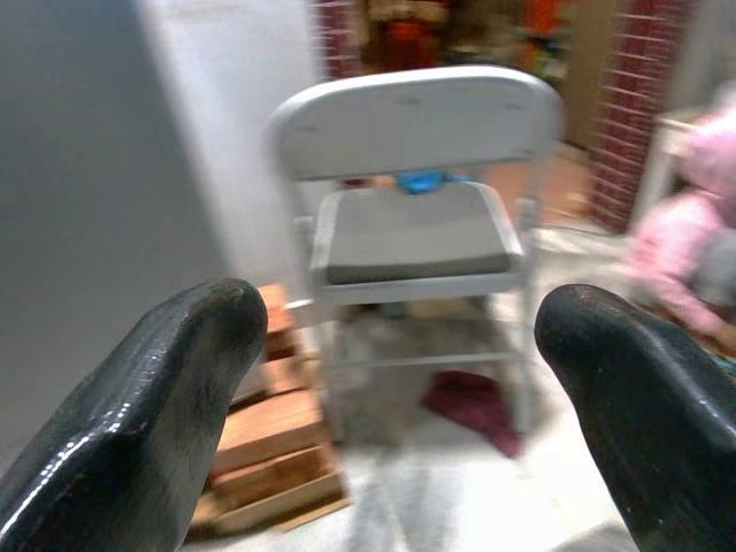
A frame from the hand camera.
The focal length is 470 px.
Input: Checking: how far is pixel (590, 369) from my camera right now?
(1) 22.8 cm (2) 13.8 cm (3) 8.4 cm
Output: 3
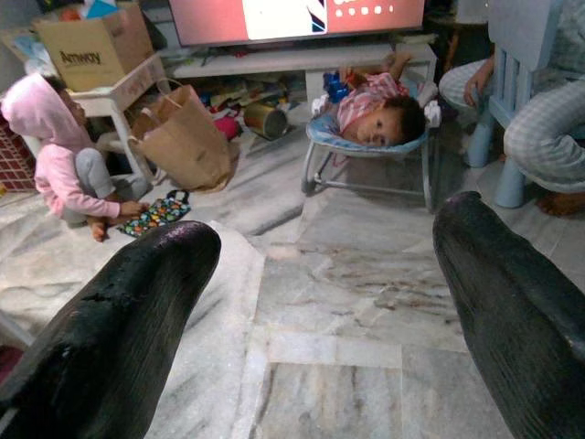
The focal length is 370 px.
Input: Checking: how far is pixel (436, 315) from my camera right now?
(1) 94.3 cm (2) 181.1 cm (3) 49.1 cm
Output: 1
